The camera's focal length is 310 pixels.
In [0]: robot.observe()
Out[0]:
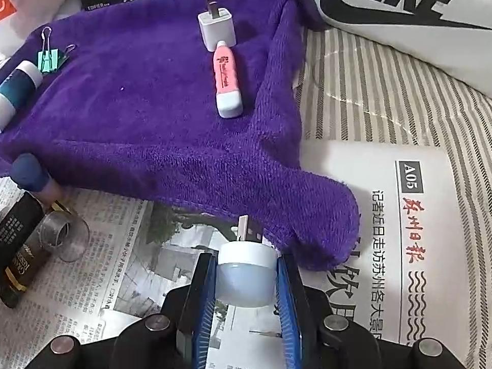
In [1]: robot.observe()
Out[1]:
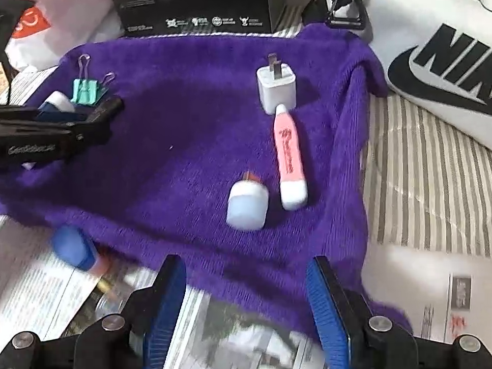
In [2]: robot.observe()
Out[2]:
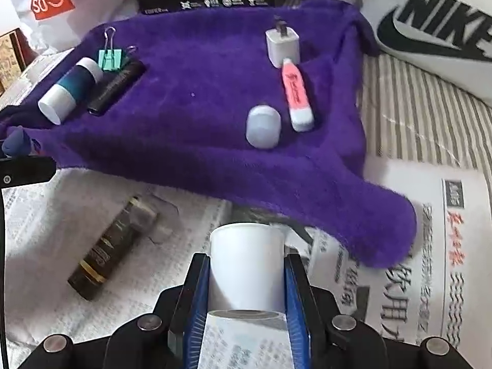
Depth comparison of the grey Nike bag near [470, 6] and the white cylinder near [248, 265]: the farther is the grey Nike bag.
